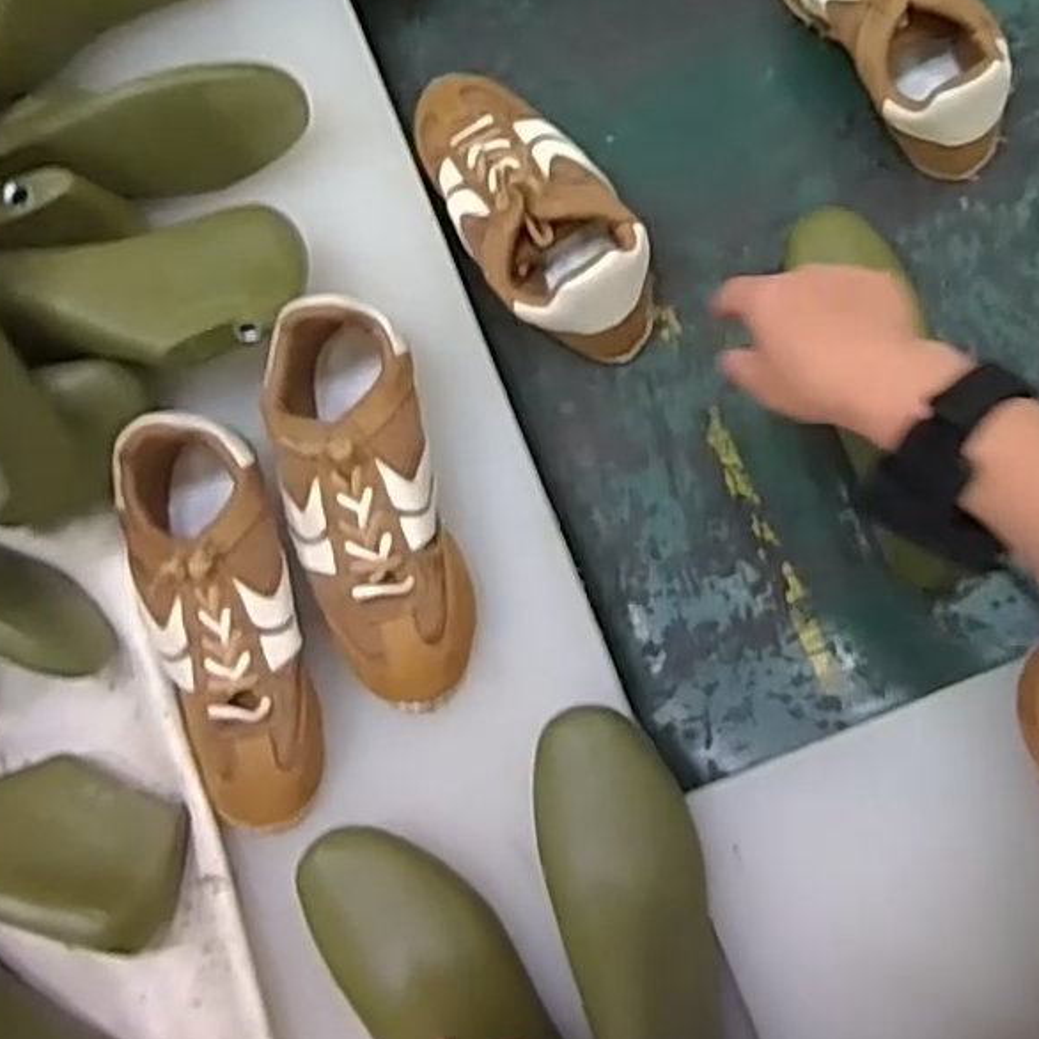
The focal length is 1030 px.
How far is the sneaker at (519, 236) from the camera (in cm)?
64.9
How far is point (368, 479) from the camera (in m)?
0.54
